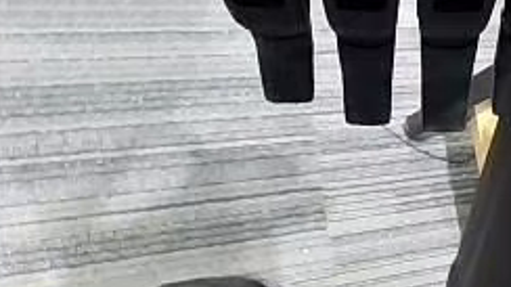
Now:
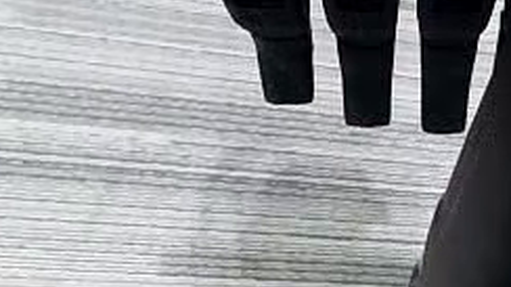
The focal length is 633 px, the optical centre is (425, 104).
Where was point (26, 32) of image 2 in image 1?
out of view
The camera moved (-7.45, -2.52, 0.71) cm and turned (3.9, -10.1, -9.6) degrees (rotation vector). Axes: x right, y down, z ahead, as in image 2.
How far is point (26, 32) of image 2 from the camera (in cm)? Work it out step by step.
Match in image 1: out of view, so can't triangulate
Depth ~ 51.1 cm
